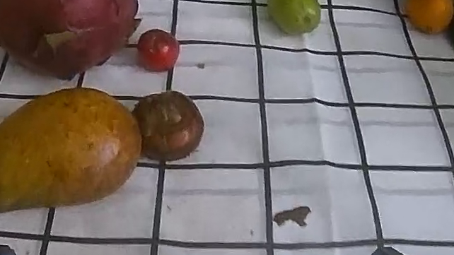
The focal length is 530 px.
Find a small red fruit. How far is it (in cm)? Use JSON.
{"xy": [158, 49], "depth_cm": 26.4}
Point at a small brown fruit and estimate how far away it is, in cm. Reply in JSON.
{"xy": [170, 123], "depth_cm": 22.9}
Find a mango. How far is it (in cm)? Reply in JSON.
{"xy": [59, 148], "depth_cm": 20.2}
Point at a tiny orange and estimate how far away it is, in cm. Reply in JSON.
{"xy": [428, 7], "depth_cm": 28.5}
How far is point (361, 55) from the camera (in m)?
0.281
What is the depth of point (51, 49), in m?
0.233
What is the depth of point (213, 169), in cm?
23.3
